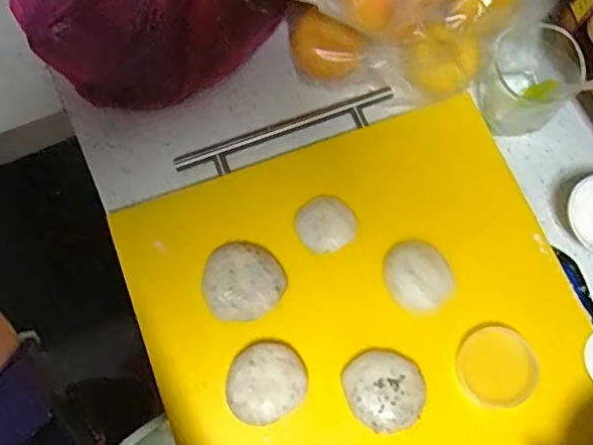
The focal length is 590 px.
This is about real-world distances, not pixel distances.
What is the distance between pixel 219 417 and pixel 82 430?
0.513 ft

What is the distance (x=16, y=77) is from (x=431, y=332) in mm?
421

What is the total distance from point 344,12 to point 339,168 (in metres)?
0.13

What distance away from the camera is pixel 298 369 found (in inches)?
16.85

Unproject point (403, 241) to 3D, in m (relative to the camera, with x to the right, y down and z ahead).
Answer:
(0.086, 0.015, 0.474)

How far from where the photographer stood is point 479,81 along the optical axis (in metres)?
0.52

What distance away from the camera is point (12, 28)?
54.5 centimetres

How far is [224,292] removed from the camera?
449mm

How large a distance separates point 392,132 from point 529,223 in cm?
13.6

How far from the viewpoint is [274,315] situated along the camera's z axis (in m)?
0.45

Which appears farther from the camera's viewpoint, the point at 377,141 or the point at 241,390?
the point at 377,141

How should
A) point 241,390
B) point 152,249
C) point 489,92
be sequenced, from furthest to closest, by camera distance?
point 489,92 → point 152,249 → point 241,390

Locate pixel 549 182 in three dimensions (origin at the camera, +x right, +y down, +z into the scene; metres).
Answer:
(0.221, -0.035, 0.508)

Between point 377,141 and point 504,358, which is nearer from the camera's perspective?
point 504,358

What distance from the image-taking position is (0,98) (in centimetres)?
53.7

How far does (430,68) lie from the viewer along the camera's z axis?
0.51 meters

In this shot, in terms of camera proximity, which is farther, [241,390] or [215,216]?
[215,216]

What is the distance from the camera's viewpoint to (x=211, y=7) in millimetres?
494

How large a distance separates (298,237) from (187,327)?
0.357ft

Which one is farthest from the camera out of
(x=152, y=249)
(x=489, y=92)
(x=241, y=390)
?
(x=489, y=92)

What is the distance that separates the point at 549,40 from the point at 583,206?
5.89 inches

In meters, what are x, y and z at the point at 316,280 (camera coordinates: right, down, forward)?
(0.016, 0.045, 0.460)

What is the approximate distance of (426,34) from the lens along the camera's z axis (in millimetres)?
473
